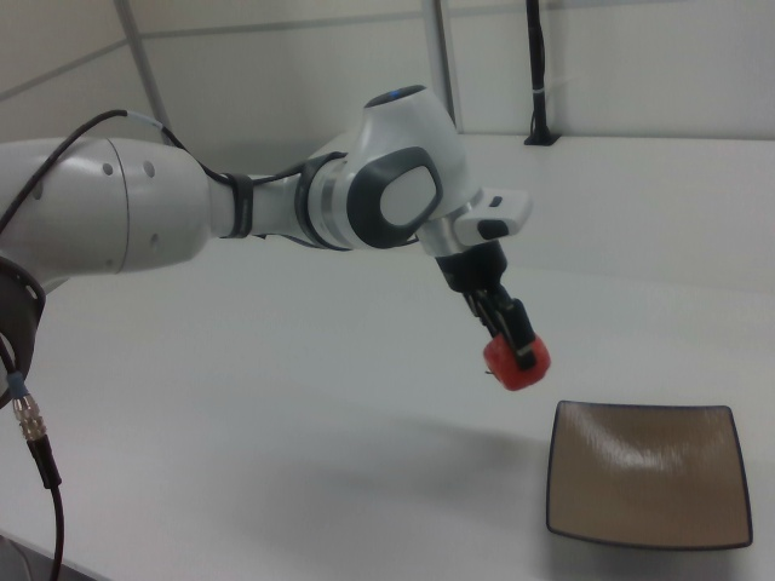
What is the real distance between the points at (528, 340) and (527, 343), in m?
0.003
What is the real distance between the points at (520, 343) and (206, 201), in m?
0.396
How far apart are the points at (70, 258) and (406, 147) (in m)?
0.334
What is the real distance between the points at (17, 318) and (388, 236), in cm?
34.3
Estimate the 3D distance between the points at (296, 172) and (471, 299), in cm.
25.5
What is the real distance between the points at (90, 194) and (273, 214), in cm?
25.0
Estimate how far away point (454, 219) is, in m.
0.778
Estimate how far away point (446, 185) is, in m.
0.765
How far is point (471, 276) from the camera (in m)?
0.816
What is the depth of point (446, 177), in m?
0.761
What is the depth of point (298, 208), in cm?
77.2
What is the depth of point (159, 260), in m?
0.593
